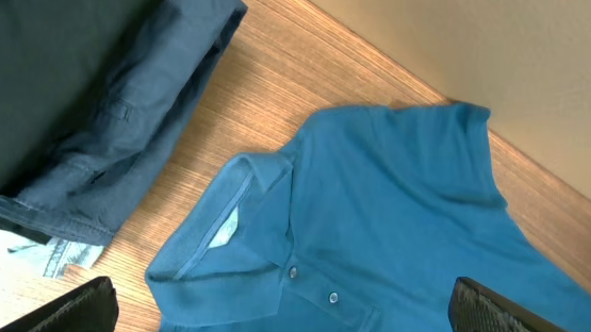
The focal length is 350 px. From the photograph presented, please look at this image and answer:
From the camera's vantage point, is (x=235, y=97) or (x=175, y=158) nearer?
(x=175, y=158)

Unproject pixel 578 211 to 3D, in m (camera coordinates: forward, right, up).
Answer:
(0.572, 0.463, -0.074)

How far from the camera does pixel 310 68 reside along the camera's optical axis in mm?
415

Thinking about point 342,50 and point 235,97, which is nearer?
point 235,97

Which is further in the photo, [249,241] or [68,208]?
[249,241]

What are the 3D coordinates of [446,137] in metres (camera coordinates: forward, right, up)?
(0.472, 0.204, 0.038)

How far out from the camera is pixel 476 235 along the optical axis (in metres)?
0.484

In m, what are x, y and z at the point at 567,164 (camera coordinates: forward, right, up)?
(0.513, 0.398, 0.002)

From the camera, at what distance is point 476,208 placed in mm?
481

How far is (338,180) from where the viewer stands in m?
0.411

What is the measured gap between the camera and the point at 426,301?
44.4 cm

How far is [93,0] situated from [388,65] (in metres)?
0.349

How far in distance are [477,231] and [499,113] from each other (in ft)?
0.538

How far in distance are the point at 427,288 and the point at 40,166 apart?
1.433 ft

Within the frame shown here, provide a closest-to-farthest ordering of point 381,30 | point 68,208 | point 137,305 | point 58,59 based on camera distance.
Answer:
point 58,59
point 68,208
point 137,305
point 381,30

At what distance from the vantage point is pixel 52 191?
0.742ft

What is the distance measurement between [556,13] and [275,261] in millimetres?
345

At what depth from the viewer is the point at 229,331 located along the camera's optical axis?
354 mm

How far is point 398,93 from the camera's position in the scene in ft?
1.505

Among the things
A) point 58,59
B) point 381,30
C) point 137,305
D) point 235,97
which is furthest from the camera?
point 381,30

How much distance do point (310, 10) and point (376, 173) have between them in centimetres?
21.5

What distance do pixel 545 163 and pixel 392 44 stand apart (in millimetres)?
319

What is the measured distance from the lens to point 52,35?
8.09 inches
